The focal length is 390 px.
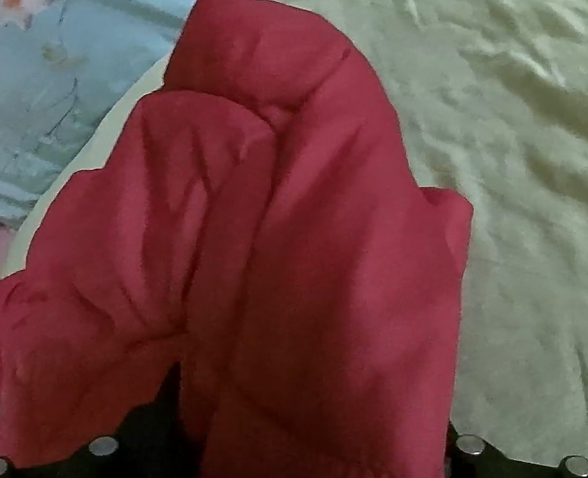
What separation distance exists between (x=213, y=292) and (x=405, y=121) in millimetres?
150

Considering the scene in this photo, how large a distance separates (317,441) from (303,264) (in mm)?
39

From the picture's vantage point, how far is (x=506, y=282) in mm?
129

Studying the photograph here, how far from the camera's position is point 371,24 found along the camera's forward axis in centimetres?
24.7

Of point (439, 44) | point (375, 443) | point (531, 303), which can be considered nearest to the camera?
point (375, 443)

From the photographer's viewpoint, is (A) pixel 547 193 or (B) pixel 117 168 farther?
(B) pixel 117 168

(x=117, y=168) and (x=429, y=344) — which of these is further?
(x=117, y=168)

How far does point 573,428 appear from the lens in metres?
0.088

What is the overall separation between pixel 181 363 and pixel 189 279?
0.085 ft

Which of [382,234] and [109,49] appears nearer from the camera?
[382,234]

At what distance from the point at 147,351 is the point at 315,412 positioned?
67 millimetres

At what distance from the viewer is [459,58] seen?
18.8cm

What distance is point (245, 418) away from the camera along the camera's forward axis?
82mm

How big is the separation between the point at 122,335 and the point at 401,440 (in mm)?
98

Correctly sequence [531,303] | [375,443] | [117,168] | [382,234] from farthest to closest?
[117,168] → [531,303] → [382,234] → [375,443]

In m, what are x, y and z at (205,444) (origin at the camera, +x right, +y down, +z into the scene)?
(-0.021, 0.050, 0.085)

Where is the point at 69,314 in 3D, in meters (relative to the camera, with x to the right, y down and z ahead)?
(-0.089, 0.029, 0.136)

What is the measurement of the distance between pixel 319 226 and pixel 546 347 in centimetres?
8.8

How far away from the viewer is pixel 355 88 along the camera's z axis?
0.122 m

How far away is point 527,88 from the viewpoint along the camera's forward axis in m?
0.152

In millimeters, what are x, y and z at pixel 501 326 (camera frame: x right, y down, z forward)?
(74, 30, 123)

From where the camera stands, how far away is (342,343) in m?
0.076

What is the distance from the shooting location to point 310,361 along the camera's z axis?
0.257 ft
